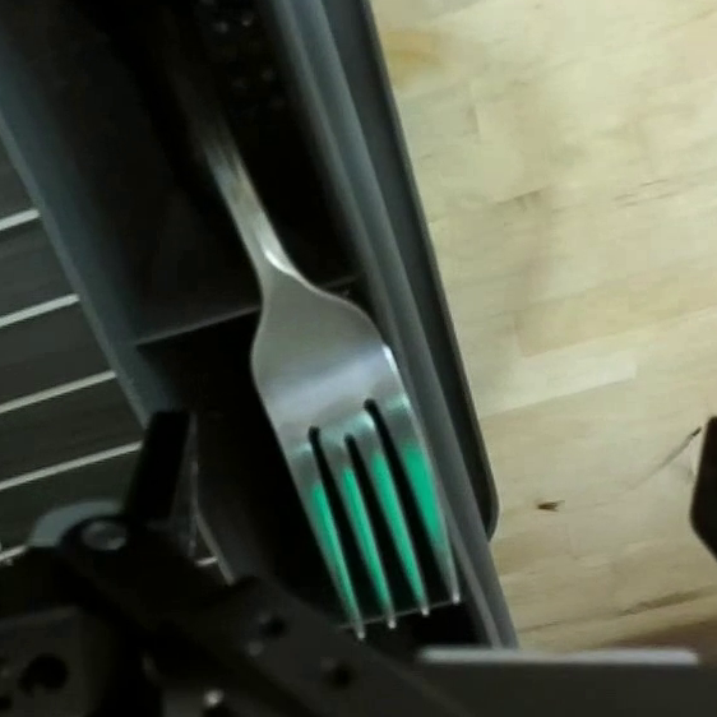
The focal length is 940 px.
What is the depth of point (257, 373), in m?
0.183
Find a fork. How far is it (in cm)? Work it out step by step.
Location: (329, 382)
Opposite edges: (251, 363), (367, 318)
Span in the image = sqrt((367 - 251)**2 + (363 - 318)**2) = 124 px
Actual span ~ 2.4 cm
Distance = focal length * actual span / span in the image = 940 * 2.4 / 124 = 18.2 cm
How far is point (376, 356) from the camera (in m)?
0.178
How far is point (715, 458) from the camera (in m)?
0.154
